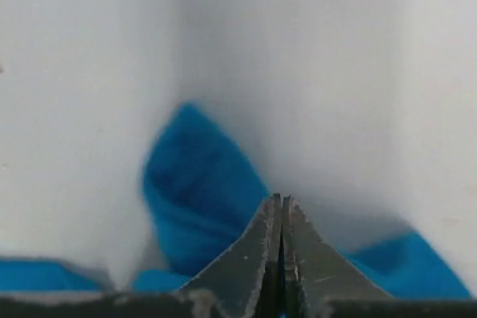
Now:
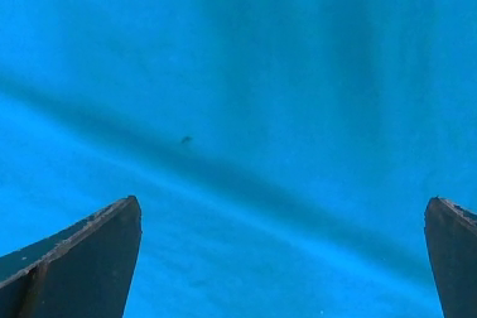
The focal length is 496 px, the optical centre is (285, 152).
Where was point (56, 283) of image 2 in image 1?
on the gripper
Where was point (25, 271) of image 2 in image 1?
on the gripper
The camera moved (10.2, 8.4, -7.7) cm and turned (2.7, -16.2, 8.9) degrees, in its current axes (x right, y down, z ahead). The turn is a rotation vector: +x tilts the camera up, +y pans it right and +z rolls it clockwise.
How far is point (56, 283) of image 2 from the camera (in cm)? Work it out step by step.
In image 1: it moves with the camera, so can't triangulate
Estimated depth ~ 9.5 cm
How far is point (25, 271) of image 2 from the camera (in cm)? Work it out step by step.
In image 1: it moves with the camera, so can't triangulate
Estimated depth ~ 8.8 cm
